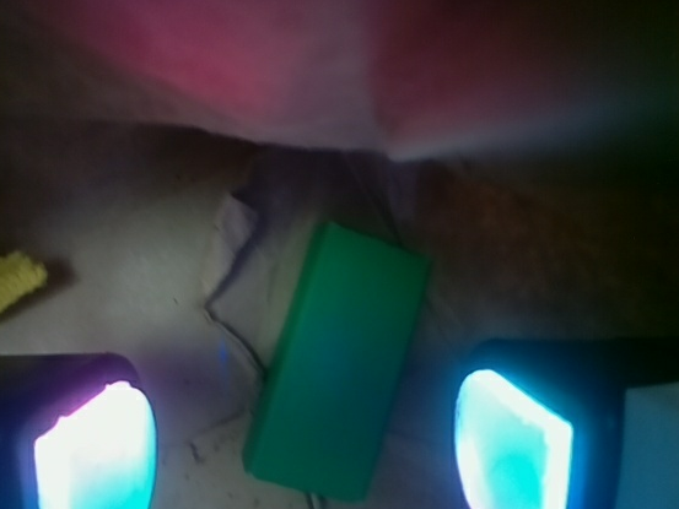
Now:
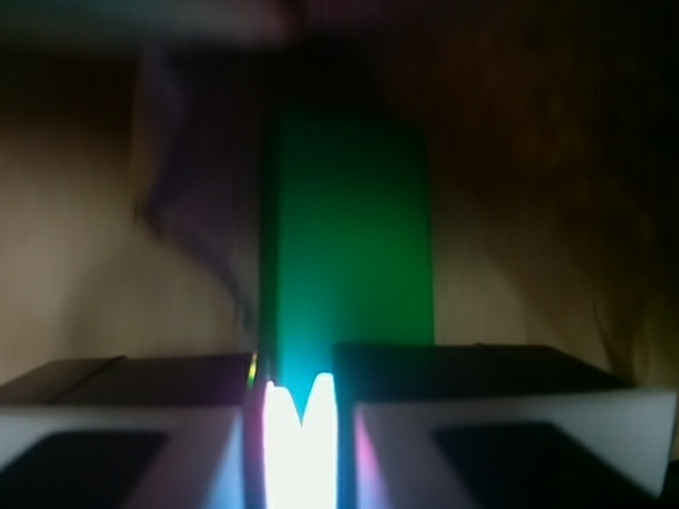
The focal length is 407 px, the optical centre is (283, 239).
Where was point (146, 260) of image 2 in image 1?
[194, 331]
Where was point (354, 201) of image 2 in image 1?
[351, 320]
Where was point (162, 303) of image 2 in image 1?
[201, 364]
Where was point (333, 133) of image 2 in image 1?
[345, 263]
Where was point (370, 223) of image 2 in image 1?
[359, 339]
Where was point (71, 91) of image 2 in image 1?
[154, 191]
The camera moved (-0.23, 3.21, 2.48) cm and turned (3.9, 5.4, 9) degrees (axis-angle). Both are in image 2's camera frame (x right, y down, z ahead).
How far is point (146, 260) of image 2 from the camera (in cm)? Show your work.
Match in image 1: (194, 331)
Lens distortion: small
Without the rotation = (194, 331) rotated by (-3.9, -5.4, -9) degrees = (169, 380)
Disparity in y = 380 − 260 = 120 px
Pixels from centre = 380 − 239 = 141 px
Depth = (focal length × move down − pixels from centre × move ahead) / disparity = (407 × 3.21 − 141 × 2.48) / 120 = (1306.47 − 349.68) / 120 = 956.79 / 120 = 8.0 cm
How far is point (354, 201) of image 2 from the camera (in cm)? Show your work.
Match in image 1: (351, 320)
Lens distortion: small
Without the rotation = (351, 320) rotated by (-3.9, -5.4, -9) degrees = (327, 339)
Disparity in y = 339 − 201 = 138 px
Pixels from centre = 339 − 239 = 100 px
Depth = (focal length × move down − pixels from centre × move ahead) / disparity = (407 × 3.21 − 100 × 2.48) / 138 = (1306.47 − 248) / 138 = 1058.47 / 138 = 7.7 cm
